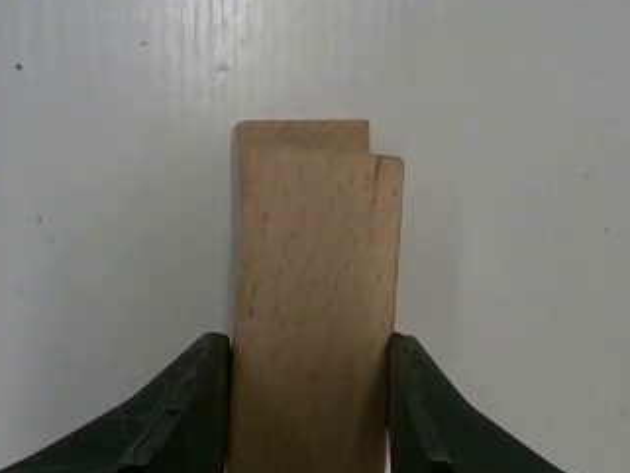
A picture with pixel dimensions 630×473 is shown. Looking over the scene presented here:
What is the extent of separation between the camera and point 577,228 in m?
0.214

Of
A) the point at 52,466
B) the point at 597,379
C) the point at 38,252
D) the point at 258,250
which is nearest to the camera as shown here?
the point at 52,466

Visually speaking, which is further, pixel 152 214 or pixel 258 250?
pixel 152 214

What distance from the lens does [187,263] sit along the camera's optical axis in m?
0.201

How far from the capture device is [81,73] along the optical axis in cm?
19.1

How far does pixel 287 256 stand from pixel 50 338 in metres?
0.086

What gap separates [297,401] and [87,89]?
0.098 m

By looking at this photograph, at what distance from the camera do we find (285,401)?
0.474ft

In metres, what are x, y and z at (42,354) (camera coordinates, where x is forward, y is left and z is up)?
(0.199, 0.070, -0.030)

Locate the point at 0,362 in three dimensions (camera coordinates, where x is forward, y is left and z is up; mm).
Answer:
(198, 80, -32)

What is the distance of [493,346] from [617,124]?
71 mm

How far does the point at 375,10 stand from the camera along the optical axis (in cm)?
19.9

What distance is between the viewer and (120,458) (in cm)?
8.5

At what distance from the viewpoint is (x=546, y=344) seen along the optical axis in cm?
21.8

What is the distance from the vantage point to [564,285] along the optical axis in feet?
0.708

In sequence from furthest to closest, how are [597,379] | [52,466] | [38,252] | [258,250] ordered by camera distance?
[597,379]
[38,252]
[258,250]
[52,466]

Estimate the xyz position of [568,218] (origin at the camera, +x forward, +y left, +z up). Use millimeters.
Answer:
(214, -71, 5)

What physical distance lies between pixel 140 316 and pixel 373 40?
94 mm

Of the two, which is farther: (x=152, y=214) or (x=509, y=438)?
(x=152, y=214)

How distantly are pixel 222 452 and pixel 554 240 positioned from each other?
12.1 centimetres

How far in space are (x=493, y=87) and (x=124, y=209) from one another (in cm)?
10.2

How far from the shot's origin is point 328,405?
0.145 meters
